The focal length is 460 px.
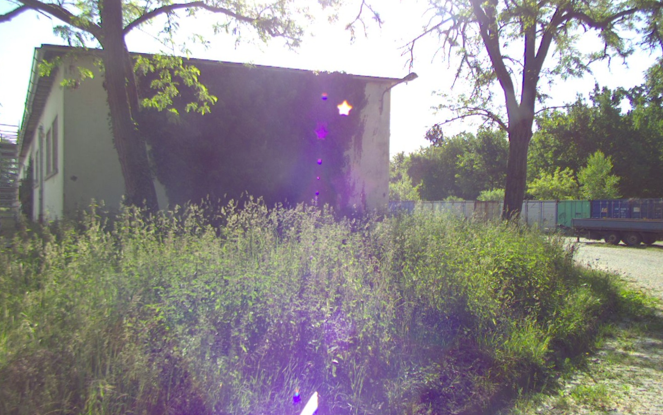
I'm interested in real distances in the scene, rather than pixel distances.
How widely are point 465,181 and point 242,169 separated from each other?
55.2 metres

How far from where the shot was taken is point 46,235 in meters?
5.15

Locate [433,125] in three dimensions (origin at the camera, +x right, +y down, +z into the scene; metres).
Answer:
(2.93, -2.26, 13.46)

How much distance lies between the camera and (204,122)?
11.7 m

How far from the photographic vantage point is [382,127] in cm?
1561

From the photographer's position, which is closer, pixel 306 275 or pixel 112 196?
pixel 306 275

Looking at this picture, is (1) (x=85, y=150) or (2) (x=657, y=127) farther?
(2) (x=657, y=127)

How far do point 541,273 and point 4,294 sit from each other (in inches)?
251

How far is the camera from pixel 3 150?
1847 cm

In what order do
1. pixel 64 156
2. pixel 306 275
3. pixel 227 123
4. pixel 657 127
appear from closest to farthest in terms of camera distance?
pixel 306 275, pixel 64 156, pixel 227 123, pixel 657 127

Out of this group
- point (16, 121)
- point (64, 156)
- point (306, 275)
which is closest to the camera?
point (306, 275)

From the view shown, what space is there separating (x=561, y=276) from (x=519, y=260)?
2.07 meters

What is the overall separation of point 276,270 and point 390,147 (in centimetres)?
1176

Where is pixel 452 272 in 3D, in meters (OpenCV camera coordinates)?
(1.41, 0.73, 5.41)

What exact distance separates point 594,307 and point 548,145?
53856 millimetres

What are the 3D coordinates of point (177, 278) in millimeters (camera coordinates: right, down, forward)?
(-1423, 631, 4154)

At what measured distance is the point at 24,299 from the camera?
3.76 metres

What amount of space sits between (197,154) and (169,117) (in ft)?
3.58

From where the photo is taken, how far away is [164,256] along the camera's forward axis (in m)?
4.81

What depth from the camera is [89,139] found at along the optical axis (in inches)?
403

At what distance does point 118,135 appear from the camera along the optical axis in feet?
25.8

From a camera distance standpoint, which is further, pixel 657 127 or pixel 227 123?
pixel 657 127

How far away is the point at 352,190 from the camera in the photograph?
14.9 metres
